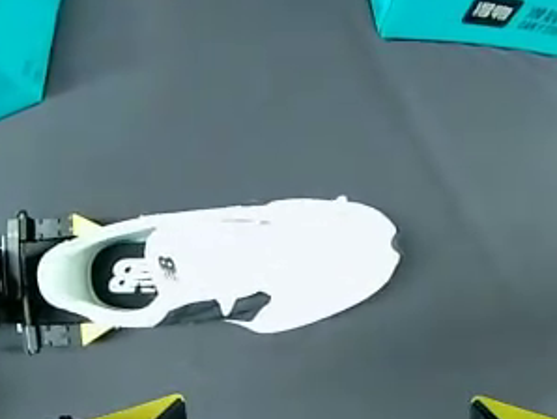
Prompt: The black insole seen at column 133, row 296 from the shoe seen at column 283, row 266, distance? Reply in plain English.
Response: The real-world distance between the black insole seen at column 133, row 296 and the shoe seen at column 283, row 266 is approximately 139 millimeters.

Prompt: Checking: how far is the shoe seen at column 283, row 266 from my camera right now? Reply in plain English.
Response: The shoe seen at column 283, row 266 lies at roughly 293 millimeters from the camera.

Prompt: For my lab report, what is the width of the shoe seen at column 283, row 266? Reply in plain English.
Response: In reality, the shoe seen at column 283, row 266 is 82 millimeters wide.

